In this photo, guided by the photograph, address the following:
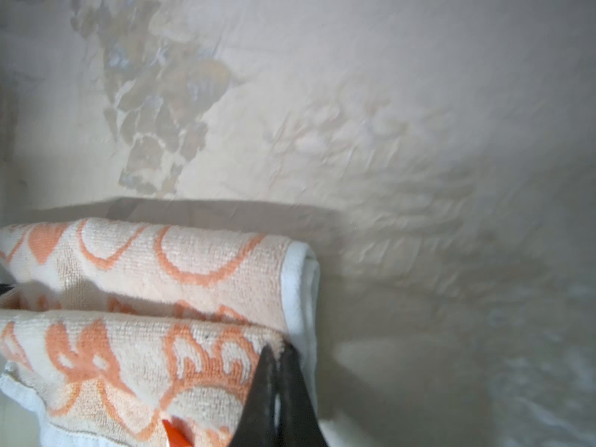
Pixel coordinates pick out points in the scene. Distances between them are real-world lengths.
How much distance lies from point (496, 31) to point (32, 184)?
291 mm

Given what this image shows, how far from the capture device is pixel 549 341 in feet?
0.243

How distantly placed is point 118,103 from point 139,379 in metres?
0.145

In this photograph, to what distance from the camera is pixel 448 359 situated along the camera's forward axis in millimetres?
82

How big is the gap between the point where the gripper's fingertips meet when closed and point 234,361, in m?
0.018

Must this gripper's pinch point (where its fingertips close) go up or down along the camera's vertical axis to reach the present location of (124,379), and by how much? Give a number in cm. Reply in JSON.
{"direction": "down", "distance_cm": 2.3}

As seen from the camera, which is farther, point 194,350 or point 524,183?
point 194,350

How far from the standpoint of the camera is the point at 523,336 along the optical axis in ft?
0.249

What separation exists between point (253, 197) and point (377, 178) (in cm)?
5.0

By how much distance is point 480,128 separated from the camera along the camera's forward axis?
0.079m

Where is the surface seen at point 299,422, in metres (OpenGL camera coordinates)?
(0.000, -0.045, -0.062)

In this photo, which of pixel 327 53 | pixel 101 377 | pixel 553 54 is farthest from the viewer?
pixel 101 377

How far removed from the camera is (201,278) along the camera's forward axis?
10.7 centimetres

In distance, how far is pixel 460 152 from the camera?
0.081 m

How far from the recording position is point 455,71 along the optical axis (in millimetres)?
81

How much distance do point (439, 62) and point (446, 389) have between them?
0.314ft

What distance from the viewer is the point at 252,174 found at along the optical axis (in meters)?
0.108

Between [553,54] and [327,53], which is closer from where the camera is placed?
[553,54]

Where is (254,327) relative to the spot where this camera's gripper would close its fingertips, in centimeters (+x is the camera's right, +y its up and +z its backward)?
(-0.9, 1.0, -0.7)

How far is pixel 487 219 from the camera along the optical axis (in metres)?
0.079

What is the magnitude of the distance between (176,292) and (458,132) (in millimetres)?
123

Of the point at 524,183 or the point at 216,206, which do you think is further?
the point at 216,206

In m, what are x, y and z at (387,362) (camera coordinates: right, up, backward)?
(0.030, -0.044, -0.089)

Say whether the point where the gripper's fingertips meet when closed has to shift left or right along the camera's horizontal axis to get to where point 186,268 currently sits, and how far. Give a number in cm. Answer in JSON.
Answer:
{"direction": "left", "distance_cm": 4.1}

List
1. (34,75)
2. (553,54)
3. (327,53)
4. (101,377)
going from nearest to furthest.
1. (553,54)
2. (327,53)
3. (101,377)
4. (34,75)

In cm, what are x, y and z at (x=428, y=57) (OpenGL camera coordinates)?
(4.1, 5.0, -8.4)
